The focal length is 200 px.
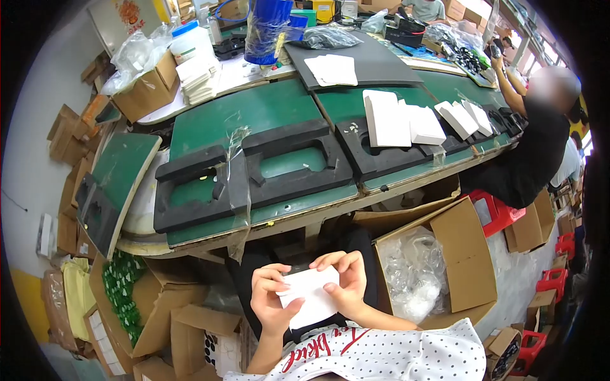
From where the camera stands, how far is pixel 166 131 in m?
0.522

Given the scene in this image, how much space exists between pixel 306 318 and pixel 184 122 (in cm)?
56.8

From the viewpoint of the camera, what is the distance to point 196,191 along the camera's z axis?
0.348 metres

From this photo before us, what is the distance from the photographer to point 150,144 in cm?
42.7

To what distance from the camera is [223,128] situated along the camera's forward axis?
0.432 meters

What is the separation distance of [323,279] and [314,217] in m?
0.226

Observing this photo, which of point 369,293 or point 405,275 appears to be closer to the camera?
point 369,293

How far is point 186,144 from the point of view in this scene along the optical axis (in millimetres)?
418

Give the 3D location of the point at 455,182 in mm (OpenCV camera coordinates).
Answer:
(979, -103, 937)

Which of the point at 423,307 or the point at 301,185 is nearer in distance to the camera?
the point at 301,185

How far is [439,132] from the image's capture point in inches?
13.02

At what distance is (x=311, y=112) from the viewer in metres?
0.440

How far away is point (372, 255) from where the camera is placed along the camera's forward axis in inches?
22.73

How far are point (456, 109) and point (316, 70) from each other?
0.414 meters

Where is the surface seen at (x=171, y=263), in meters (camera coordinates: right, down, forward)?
(-0.598, 0.302, 0.729)

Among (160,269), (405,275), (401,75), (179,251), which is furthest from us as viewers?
(405,275)

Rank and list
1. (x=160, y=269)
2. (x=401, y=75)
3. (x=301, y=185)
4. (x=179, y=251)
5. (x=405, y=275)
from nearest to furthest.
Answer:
(x=301, y=185) → (x=179, y=251) → (x=401, y=75) → (x=160, y=269) → (x=405, y=275)

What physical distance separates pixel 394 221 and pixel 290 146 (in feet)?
1.648

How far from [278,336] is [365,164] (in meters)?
0.324

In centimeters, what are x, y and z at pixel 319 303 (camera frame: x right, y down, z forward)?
(2.8, 15.4, 25.5)

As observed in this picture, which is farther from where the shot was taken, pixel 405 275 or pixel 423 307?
pixel 405 275

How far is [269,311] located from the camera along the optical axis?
0.223 meters

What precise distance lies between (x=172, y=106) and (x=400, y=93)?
72.1 centimetres
